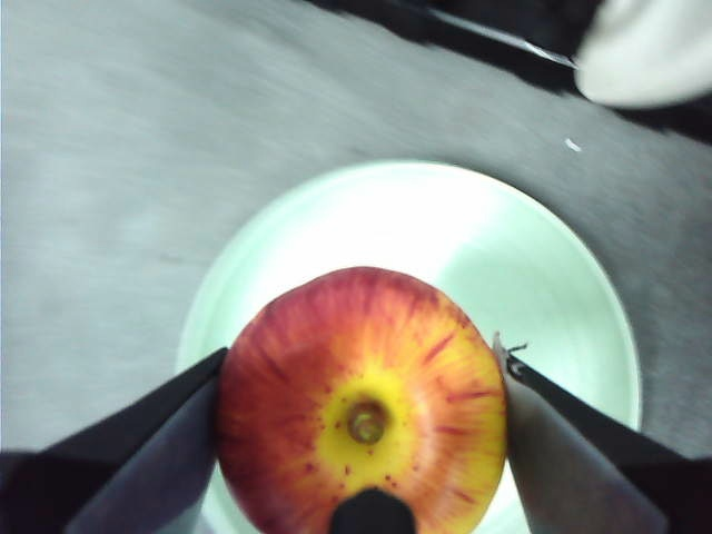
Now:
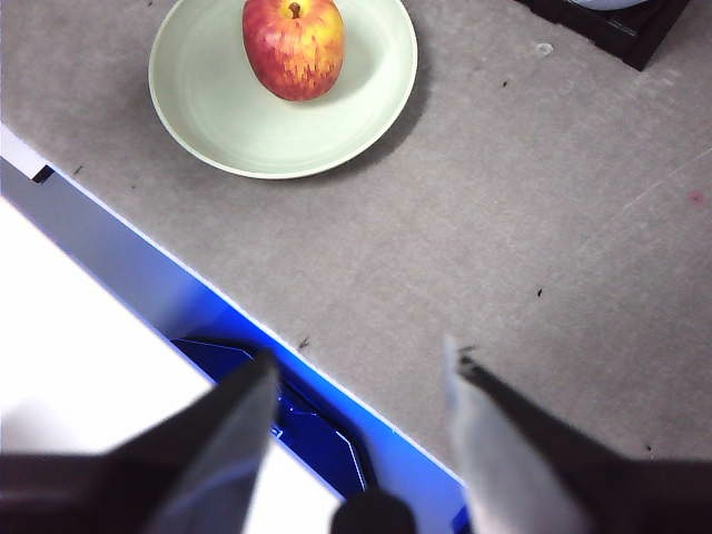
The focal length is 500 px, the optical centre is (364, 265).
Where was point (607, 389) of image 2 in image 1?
out of view
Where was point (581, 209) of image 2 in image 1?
out of view
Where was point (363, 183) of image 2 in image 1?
out of view
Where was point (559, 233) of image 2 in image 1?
out of view
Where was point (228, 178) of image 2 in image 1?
out of view
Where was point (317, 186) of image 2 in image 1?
out of view
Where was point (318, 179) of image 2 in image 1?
out of view
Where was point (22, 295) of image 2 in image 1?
out of view
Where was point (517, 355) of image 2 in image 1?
out of view
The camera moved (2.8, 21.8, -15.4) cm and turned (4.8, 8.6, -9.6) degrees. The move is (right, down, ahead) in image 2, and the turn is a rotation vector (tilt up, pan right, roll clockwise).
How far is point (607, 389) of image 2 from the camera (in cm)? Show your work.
Match in image 1: out of view, so can't triangulate
Estimated depth: about 32.1 cm
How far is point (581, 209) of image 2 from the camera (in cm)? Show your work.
Match in image 1: out of view, so can't triangulate
Estimated depth: about 35.6 cm
